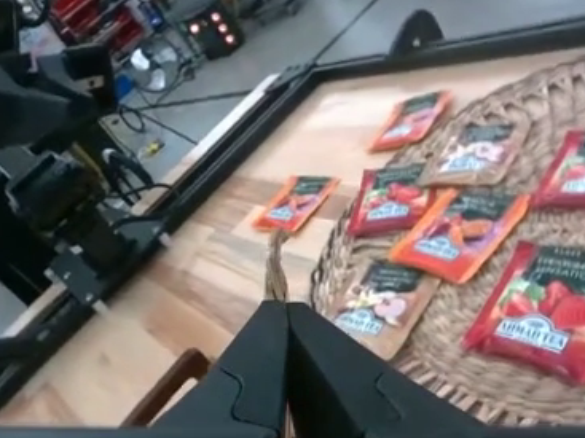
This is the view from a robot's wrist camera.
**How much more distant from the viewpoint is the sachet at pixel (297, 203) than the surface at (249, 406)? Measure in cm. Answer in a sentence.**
Relative to the camera, the sachet at pixel (297, 203) is deeper than the surface at (249, 406) by 43.6 centimeters.

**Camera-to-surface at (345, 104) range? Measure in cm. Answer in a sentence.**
The camera sees the surface at (345, 104) at a depth of 62.2 centimeters.

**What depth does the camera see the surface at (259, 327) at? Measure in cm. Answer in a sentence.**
The distance from the camera to the surface at (259, 327) is 9.2 centimeters.

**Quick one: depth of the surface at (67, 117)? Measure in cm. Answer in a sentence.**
The surface at (67, 117) lies at roughly 33.9 centimeters from the camera.

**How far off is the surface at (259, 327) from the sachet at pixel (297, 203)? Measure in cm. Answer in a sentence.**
In the real scene, the sachet at pixel (297, 203) and the surface at (259, 327) are separated by 40.9 centimeters, point to point.

